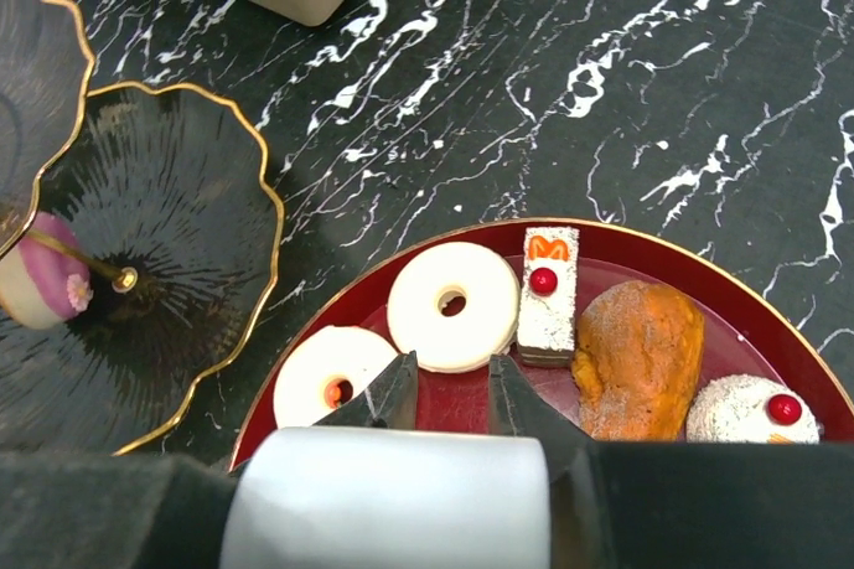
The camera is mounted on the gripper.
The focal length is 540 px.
> Does the width of the white donut located at (457, 269) exceed 4 centimeters?
yes
> What is the distance between the camera and the red plate located at (754, 344)?
That's 26.2 centimeters.
> Could you estimate how far the white donut located at (457, 269) is from the camera?
Approximately 27.5 centimeters.
> Let me check the distance from the white donut located at (457, 269) to the red plate located at (754, 344).
They're about 15.1 centimeters apart.
